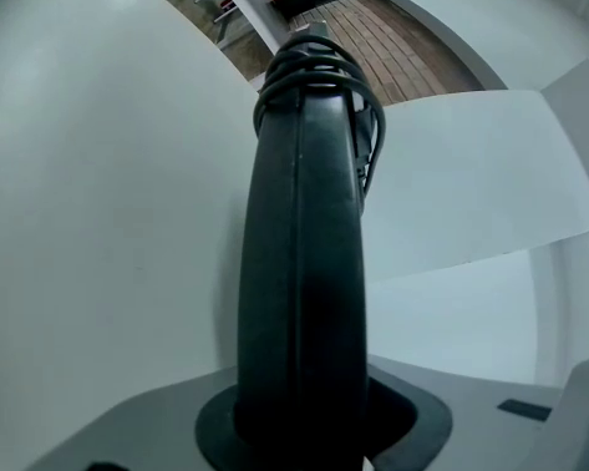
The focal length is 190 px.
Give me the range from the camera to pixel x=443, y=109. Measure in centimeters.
Its depth is about 33.9cm.

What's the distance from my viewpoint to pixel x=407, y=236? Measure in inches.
Roughly 12.9in from the viewpoint.

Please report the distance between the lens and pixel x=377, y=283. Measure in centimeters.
I'd estimate 33.4cm.

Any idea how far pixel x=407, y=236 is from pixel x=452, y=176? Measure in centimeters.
Approximately 16.6cm.

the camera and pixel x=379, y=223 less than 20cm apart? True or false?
False.

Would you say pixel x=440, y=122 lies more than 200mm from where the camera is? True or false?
True.

